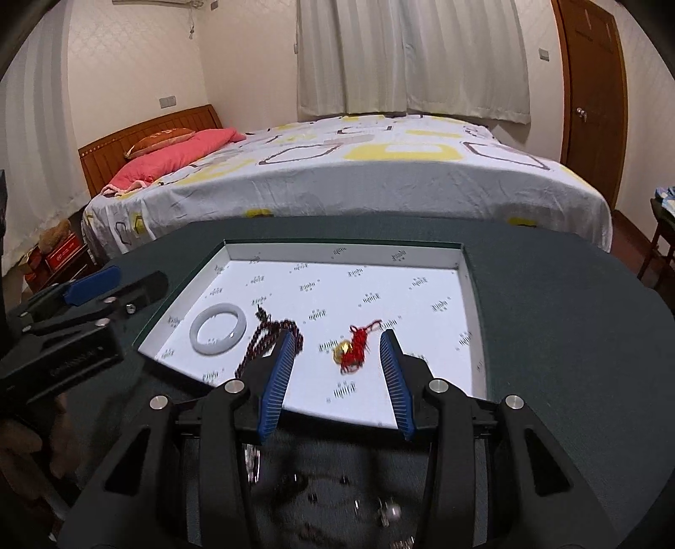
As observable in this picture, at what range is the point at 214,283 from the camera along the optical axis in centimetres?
33.6

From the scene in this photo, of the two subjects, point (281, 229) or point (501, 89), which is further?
point (501, 89)

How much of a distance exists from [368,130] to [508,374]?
3.289 ft

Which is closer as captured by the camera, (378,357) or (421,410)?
(421,410)

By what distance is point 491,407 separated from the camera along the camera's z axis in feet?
0.220

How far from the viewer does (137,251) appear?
0.514 meters

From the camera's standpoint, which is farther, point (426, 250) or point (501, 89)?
point (501, 89)

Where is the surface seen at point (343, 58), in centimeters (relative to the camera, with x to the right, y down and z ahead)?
(3.9, -144.3, 132.2)

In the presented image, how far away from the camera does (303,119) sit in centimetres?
172.7

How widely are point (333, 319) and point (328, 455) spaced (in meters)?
0.136

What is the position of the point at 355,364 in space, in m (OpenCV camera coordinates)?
(0.015, 0.078, 0.211)

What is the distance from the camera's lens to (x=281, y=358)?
3.75 inches

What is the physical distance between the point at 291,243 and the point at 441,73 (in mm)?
1709

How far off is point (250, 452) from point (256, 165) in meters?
0.672

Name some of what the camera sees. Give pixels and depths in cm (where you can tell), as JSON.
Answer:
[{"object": "shallow white box", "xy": [337, 251], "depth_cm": 32.4}, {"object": "dark red bead string", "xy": [270, 338]}, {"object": "gold charm", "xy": [352, 351], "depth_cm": 21.4}, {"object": "white jade bangle", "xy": [218, 328]}]

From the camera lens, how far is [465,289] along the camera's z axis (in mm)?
252

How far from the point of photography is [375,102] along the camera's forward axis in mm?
1489

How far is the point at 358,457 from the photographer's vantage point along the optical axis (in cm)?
14.7
